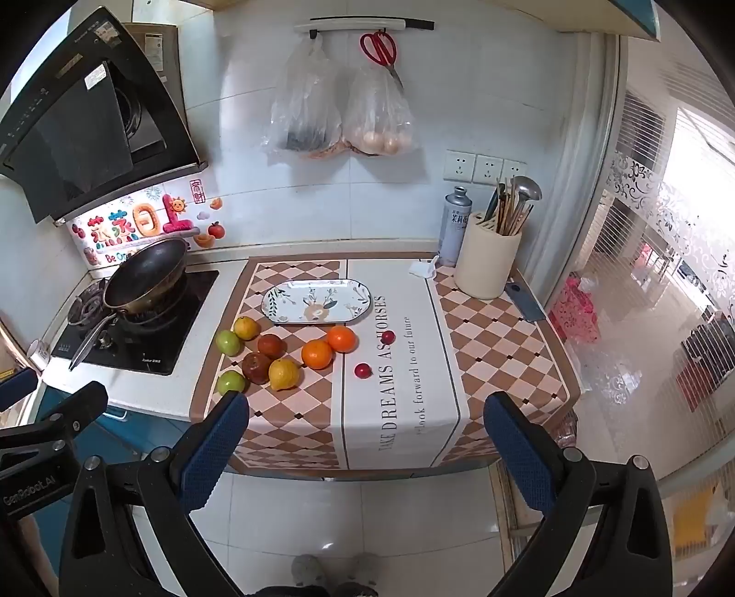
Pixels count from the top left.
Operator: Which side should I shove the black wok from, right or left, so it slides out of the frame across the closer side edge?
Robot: Right
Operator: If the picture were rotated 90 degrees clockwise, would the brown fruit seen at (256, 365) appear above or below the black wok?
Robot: Below
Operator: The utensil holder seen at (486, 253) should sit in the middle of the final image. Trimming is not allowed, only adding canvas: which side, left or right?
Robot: Right
